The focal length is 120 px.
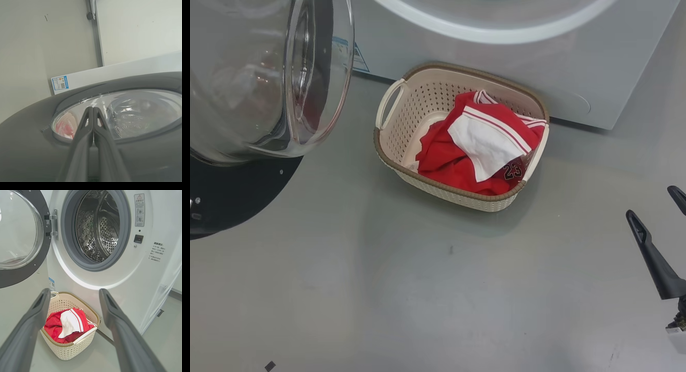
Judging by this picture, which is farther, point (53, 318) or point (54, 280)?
point (54, 280)

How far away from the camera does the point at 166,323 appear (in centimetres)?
72.2

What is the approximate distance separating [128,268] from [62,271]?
339mm

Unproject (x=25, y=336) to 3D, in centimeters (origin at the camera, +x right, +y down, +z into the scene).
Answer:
(-3.5, 3.0, 5.9)

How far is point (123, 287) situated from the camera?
1.415 ft

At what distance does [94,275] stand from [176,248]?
10.71 inches

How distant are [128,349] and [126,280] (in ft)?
1.21

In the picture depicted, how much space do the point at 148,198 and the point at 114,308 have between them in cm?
34.8

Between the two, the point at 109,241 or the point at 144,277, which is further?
the point at 109,241

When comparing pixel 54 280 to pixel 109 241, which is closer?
pixel 109 241

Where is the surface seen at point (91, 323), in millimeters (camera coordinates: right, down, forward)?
(2, 162, 472)

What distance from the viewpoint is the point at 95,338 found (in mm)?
578

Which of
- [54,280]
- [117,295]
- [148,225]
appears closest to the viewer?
[148,225]

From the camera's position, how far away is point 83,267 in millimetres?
540

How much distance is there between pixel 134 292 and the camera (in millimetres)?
413

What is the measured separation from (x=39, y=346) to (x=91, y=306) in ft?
0.95

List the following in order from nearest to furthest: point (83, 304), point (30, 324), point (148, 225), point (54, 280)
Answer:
point (30, 324), point (148, 225), point (83, 304), point (54, 280)

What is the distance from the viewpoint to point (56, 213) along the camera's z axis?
1.758 ft

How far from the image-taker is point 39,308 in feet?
0.26

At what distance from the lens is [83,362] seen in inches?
18.46

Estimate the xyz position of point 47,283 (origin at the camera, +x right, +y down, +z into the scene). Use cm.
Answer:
(-34.3, 2.1, 94.6)

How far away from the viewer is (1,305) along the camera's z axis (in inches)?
26.34

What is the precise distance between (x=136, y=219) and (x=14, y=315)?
0.70m
